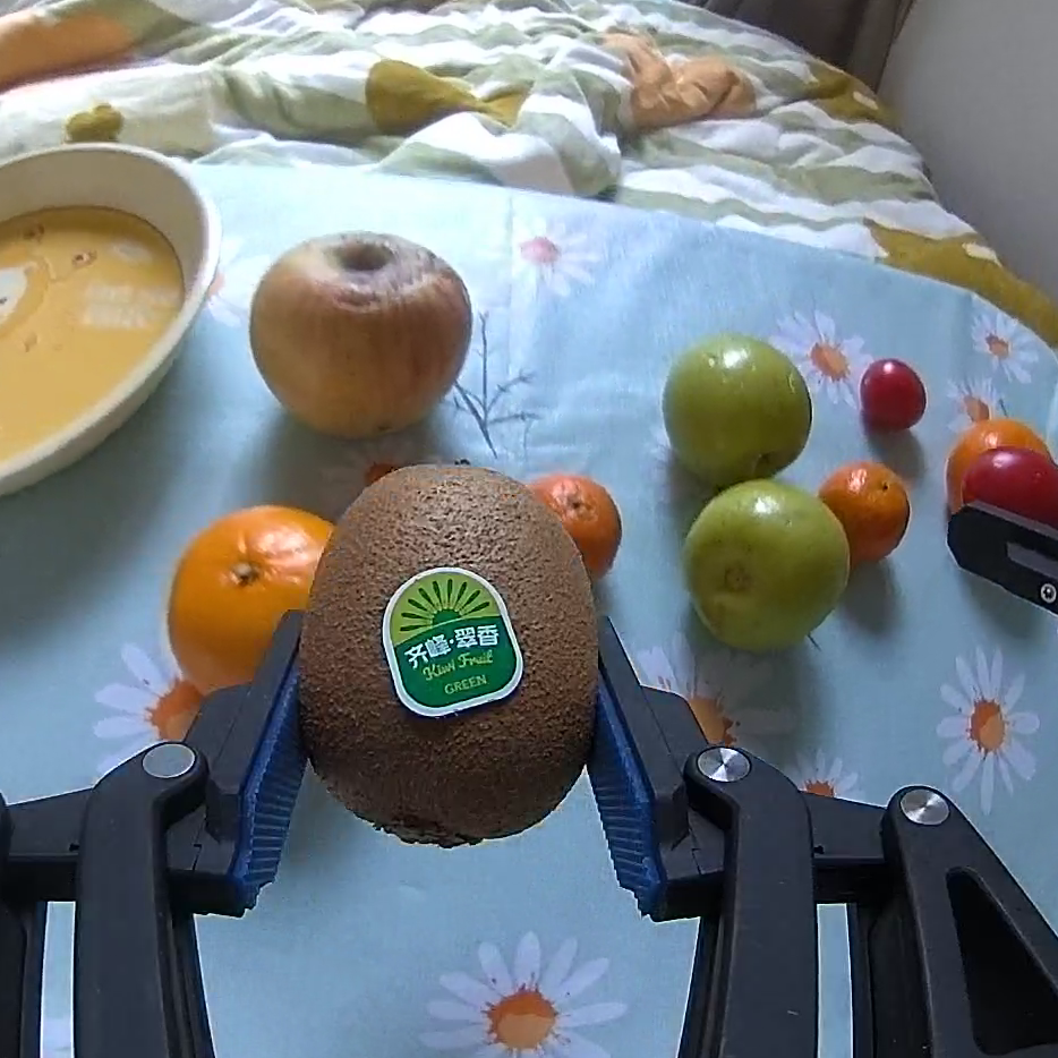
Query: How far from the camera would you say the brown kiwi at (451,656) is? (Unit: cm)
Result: roughly 9.1 cm
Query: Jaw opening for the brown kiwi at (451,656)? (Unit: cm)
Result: roughly 4.3 cm
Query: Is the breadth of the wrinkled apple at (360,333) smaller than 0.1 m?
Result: yes
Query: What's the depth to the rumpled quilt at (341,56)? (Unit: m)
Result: roughly 0.679 m
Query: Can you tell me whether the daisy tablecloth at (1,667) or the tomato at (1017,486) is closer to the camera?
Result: the tomato
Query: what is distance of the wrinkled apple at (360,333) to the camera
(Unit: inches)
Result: roughly 7.8 in
